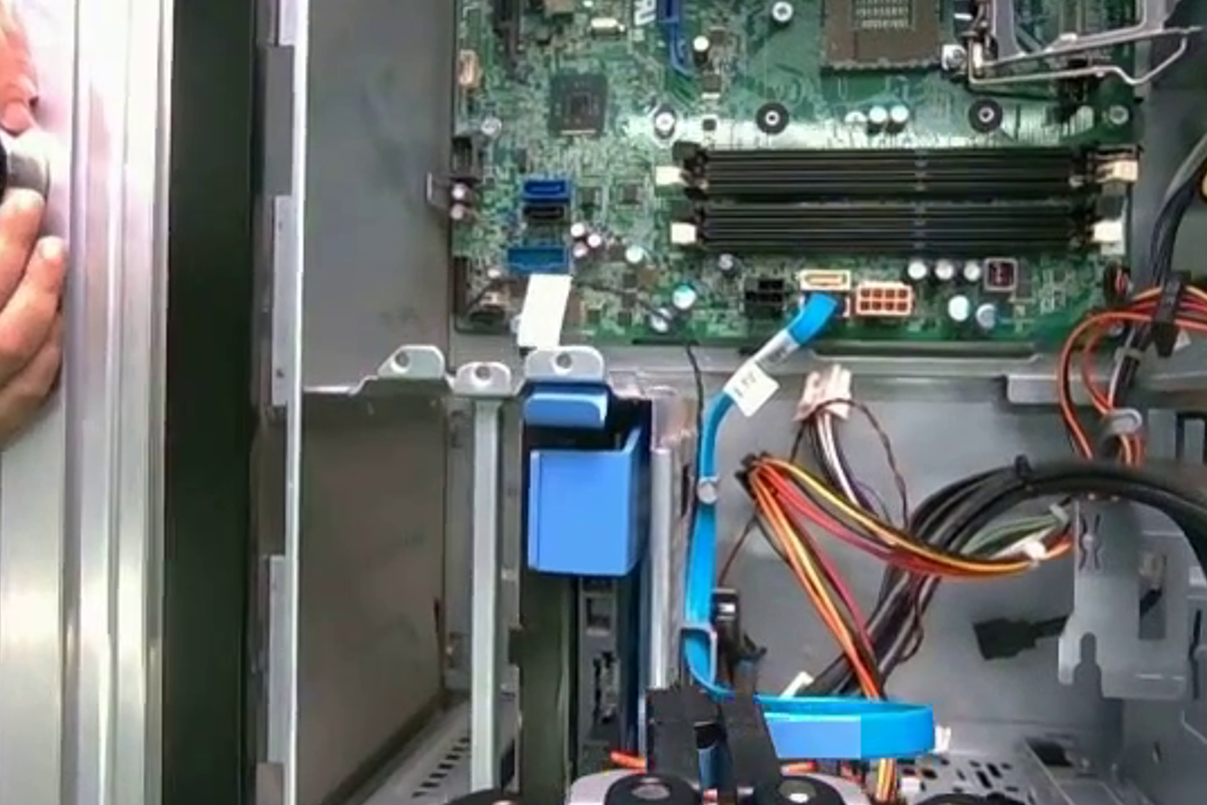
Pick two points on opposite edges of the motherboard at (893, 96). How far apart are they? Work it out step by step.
Real size ~ 24.8 cm
Opposite edges: (457, 96), (1136, 96)
Size in the image = 1136 - 457 = 679 px
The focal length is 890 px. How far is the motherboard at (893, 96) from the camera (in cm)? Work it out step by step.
Distance = focal length * real size / size in the image = 890 * 24.8 / 679 = 32.5 cm
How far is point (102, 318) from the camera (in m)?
0.385
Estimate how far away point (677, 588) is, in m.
0.225
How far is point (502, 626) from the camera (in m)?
0.202
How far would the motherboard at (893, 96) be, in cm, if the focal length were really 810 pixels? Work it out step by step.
Distance = focal length * real size / size in the image = 810 * 24.8 / 679 = 29.6 cm
